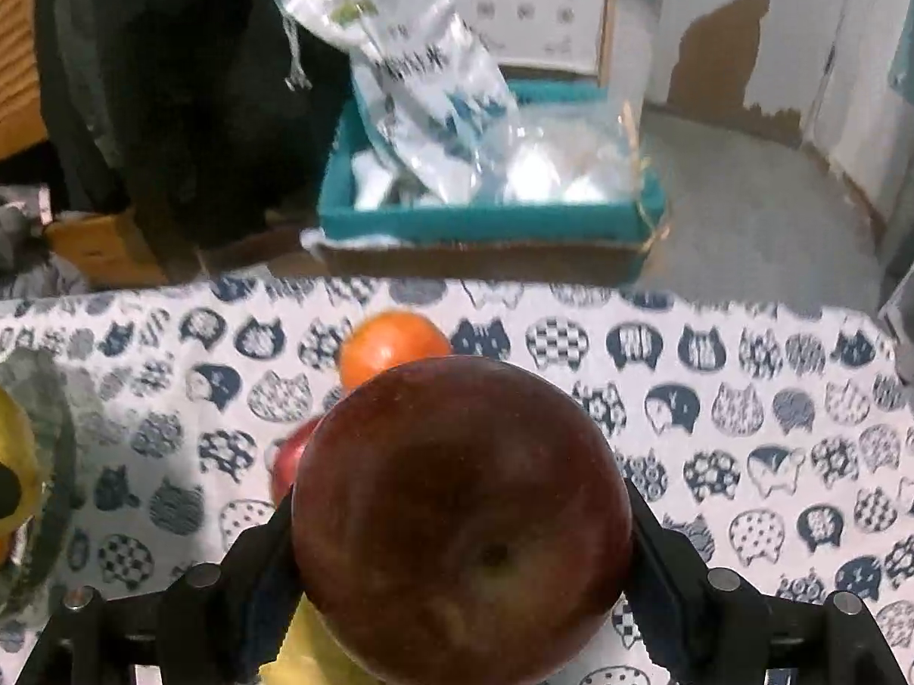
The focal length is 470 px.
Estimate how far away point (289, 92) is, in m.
0.47
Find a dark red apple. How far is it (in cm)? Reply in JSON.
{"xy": [464, 503], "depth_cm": 7.9}
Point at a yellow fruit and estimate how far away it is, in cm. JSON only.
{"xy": [312, 680], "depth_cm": 15.1}
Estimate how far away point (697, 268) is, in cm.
90.5
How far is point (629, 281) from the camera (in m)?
0.52
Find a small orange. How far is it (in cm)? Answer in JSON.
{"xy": [392, 339], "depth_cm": 24.3}
